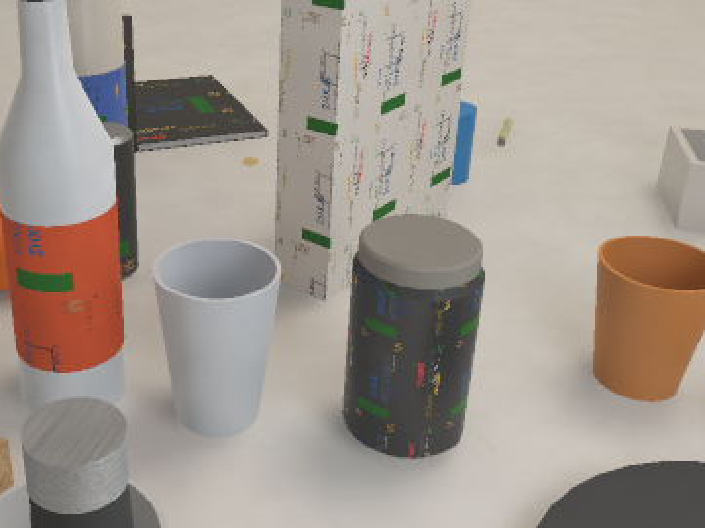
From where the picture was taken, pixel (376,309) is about 0.550 meters away.
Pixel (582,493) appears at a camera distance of 0.568 meters.
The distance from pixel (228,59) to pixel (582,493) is 0.983 meters.
